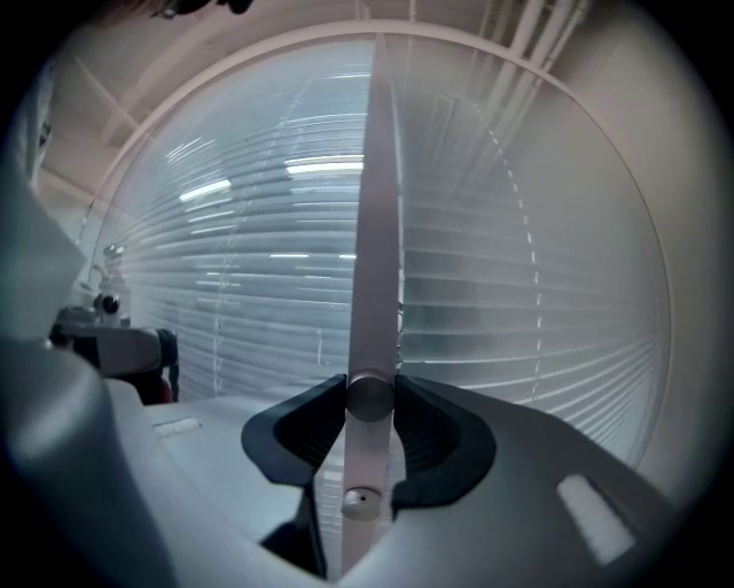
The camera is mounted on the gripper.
The distance between the lens and the white tilt wand located at (373, 231) is 0.096 m.
Out of the spot at pixel (412, 285) and the spot at pixel (284, 207), closest to the camera is the spot at pixel (412, 285).
Of the spot at pixel (280, 153) and the spot at pixel (408, 289), the one in front from the camera's view is the spot at pixel (408, 289).
The straight-line distance between the spot at pixel (221, 218) and the white tilt wand located at (373, 231) is 0.218 m.
